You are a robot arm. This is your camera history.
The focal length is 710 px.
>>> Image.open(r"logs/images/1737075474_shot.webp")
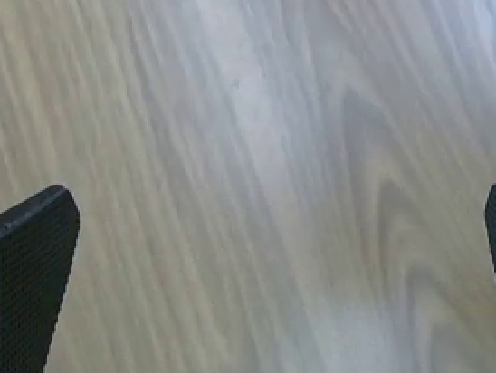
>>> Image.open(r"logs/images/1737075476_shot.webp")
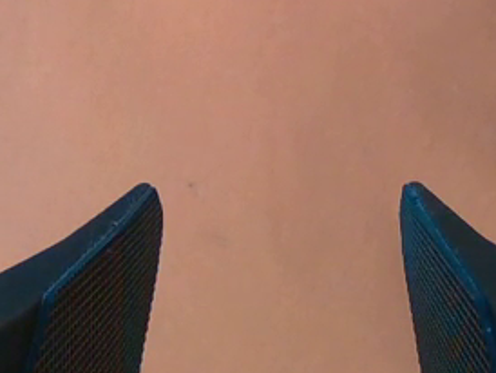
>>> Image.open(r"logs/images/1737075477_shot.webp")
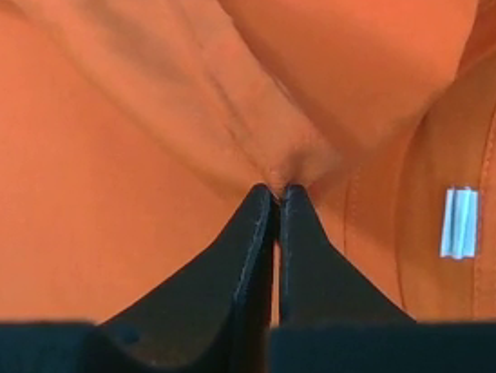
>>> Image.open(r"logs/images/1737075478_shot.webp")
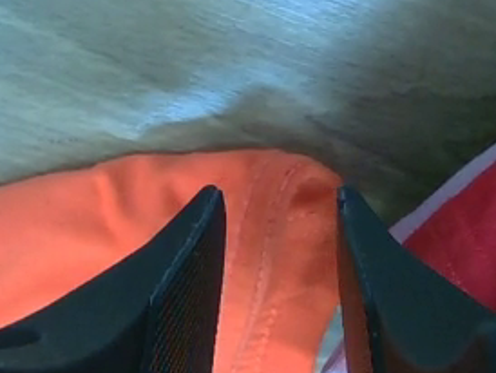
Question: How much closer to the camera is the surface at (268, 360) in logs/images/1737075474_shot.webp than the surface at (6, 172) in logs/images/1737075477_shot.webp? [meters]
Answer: 0.059 m

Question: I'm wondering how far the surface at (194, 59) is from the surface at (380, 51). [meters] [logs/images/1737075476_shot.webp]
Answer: roughly 0.076 m

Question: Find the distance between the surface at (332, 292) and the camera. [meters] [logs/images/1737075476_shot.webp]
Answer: roughly 0.259 m

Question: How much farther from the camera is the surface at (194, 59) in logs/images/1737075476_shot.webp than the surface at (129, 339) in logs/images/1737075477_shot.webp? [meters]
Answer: 0.195 m

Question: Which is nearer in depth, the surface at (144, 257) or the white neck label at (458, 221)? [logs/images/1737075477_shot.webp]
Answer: the white neck label at (458, 221)

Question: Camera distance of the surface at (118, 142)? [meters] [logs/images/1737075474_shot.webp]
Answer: roughly 0.287 m

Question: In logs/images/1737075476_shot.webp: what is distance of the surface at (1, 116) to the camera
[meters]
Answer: roughly 0.333 m

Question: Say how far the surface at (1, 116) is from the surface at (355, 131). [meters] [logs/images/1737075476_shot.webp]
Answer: roughly 0.175 m

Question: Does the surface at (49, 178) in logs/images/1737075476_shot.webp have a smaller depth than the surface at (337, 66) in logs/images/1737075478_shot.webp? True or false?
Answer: false

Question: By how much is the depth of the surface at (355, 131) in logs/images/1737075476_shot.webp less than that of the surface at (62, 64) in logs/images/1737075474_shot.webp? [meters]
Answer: 0.056 m

